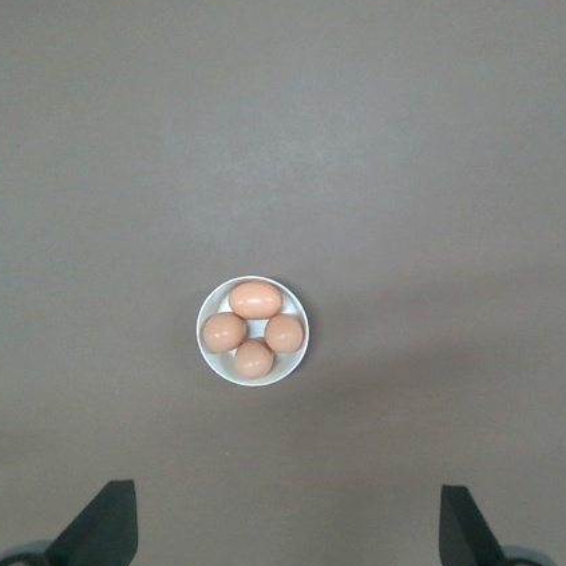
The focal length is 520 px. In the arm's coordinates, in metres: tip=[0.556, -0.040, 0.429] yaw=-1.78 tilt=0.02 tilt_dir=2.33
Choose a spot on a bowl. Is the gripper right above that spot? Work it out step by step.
Bowl: at (213, 313)
Going straight down, the gripper lands at: (319, 308)
Gap right in the picture ≈ -0.116 m
Gap up in the picture ≈ -0.002 m
Picture right, in the arm's axes = (cos(yaw), sin(yaw)) = (cos(-1.78), sin(-1.78)) = (-0.208, -0.978)
Picture up, in the arm's axes = (-sin(yaw), cos(yaw)) = (0.978, -0.208)
Move = gap right × picture right + gap up × picture up = -0.116 × (-0.208, -0.978) + (-0.002) × (0.978, -0.208) = (0.022, 0.114) m
Target = tip + move = (0.556, -0.040) + (0.022, 0.114) = (0.578, 0.074) m
Distance to move = √(0.022² + 0.114²) = 0.116 m
Lined up (within 0.02 m)? 0.116 ≥ 0.02, so no
